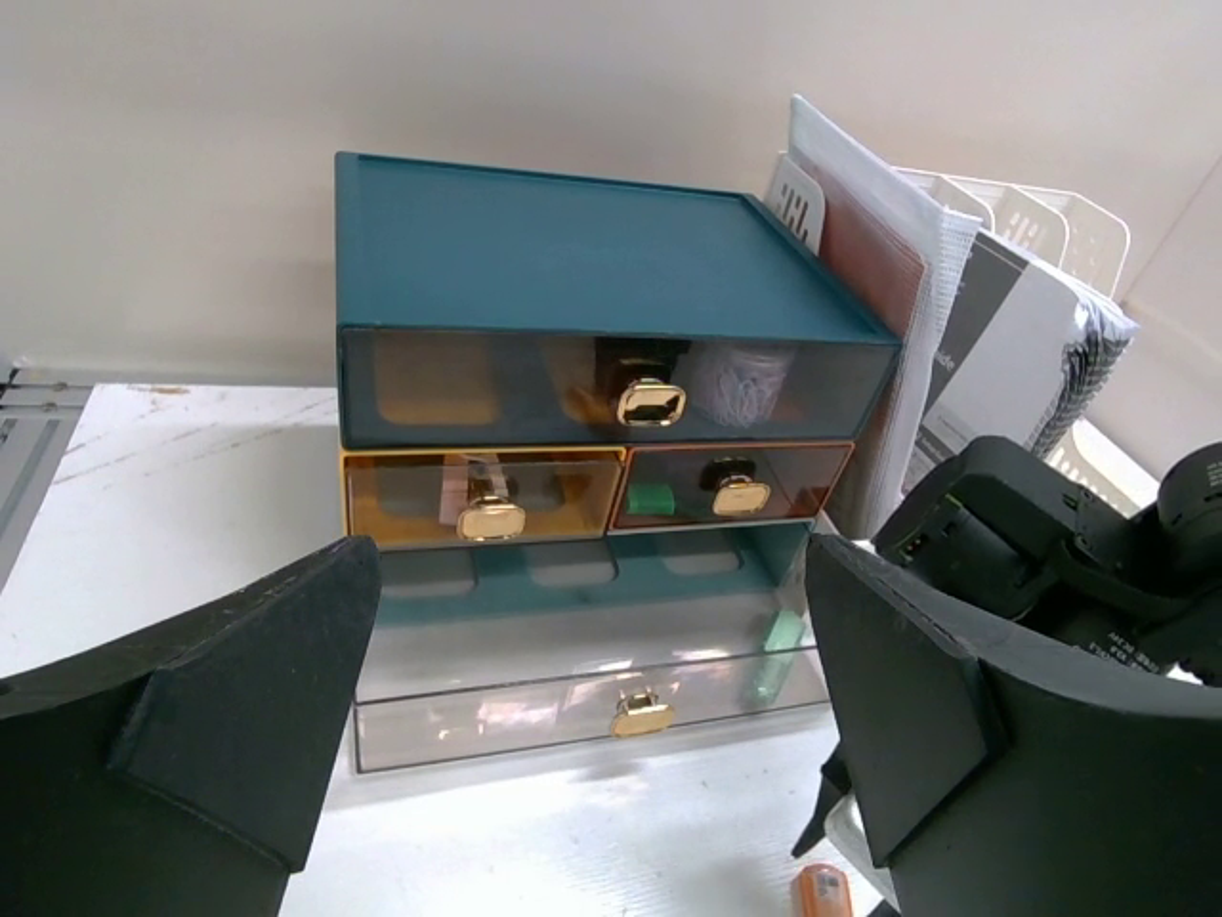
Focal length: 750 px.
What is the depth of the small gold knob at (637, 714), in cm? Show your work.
Physical span ~ 3.5 cm
Edge pixels: (615, 714), (673, 714)
Span in the image = 673 - 615 = 58 px
Distance from the camera = focal length * physical span / span in the image = 750 * 3.5 / 58 = 45.3 cm
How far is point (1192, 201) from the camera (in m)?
0.815
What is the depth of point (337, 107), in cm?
56.6
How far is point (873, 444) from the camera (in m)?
0.513
